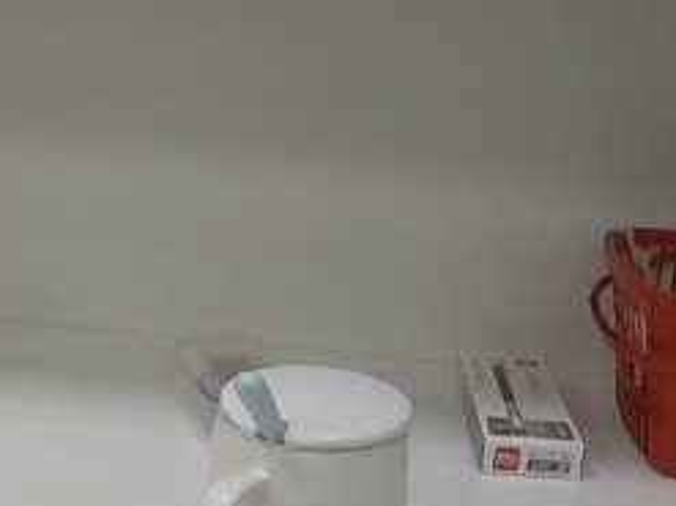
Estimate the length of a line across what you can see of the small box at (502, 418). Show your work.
Real size ≈ 6.3 cm
Edge pixels: (466, 418), (570, 418)
Size in pixels = 570 − 466 = 104 px
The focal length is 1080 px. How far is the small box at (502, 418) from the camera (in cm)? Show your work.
Distance = focal length × real size ÷ size in pixels = 1080 × 6.3 ÷ 104 = 65.4 cm
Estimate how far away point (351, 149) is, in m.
0.76
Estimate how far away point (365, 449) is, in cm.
44.3
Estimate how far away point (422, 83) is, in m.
0.74
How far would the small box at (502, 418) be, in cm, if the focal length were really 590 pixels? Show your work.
Distance = focal length × real size ÷ size in pixels = 590 × 6.3 ÷ 104 = 35.7 cm
